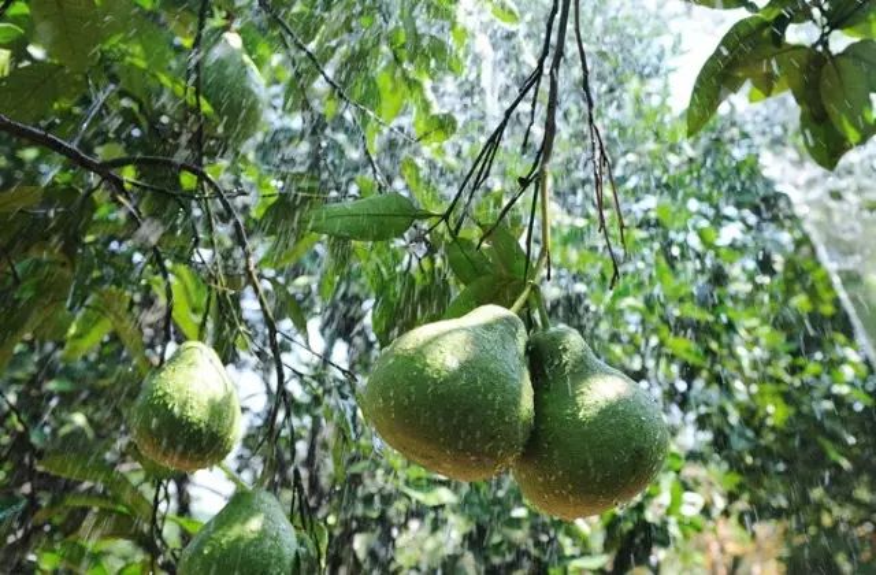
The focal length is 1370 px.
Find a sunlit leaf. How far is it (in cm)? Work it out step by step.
Location: (366, 218)
Edges: (307, 223), (430, 214)
Span in the image = sqrt((430 - 307)^2 + (223 - 214)^2) = 123 px
True span: about 12.5 cm
Depth = focal length * true span / span in the image = 1370 * 12.5 / 123 = 139.2 cm
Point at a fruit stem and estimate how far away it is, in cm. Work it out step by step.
Location: (530, 282)
Edges: (515, 312), (546, 251)
Span in the image = sqrt((546 - 515)^2 + (312 - 251)^2) = 68 px
True span: about 6.3 cm
Depth = focal length * true span / span in the image = 1370 * 6.3 / 68 = 126.9 cm
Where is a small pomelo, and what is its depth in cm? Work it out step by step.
Location: (186, 411)
Edges: (174, 468), (203, 344)
Span in the image = sqrt((203 - 174)^2 + (468 - 344)^2) = 127 px
True span: about 14.8 cm
Depth = focal length * true span / span in the image = 1370 * 14.8 / 127 = 159.7 cm
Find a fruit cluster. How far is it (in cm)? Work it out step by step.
Location: (518, 412)
Edges: (375, 366), (663, 456)
Span in the image = sqrt((663 - 375)^2 + (456 - 366)^2) = 302 px
True span: about 25.7 cm
Depth = focal length * true span / span in the image = 1370 * 25.7 / 302 = 116.6 cm
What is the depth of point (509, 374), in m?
1.176
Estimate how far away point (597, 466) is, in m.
1.158
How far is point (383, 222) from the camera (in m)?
1.385
